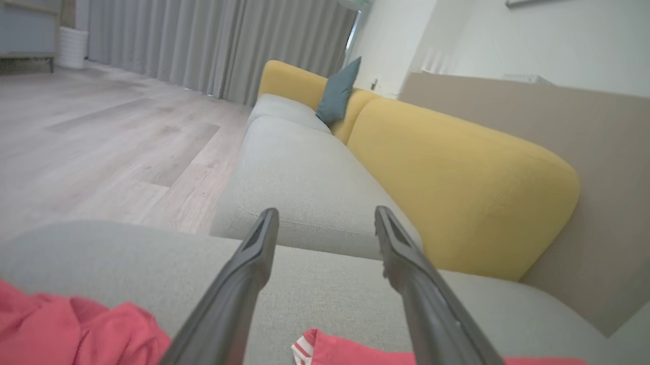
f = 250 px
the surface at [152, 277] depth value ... 28.5 cm
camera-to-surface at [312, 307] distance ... 31.2 cm
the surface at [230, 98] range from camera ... 329.5 cm
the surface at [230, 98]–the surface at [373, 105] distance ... 255.9 cm
